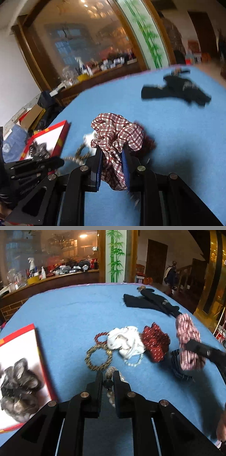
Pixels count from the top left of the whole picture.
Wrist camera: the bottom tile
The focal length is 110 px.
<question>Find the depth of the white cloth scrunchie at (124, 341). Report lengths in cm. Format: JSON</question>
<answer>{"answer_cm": 18.6}</answer>
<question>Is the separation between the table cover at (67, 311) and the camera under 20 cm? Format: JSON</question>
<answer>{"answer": false}</answer>
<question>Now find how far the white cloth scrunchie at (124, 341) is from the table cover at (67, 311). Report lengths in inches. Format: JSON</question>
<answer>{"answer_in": 10.5}</answer>
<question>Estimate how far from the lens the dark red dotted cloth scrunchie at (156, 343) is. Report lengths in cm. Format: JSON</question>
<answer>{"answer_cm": 19.6}</answer>
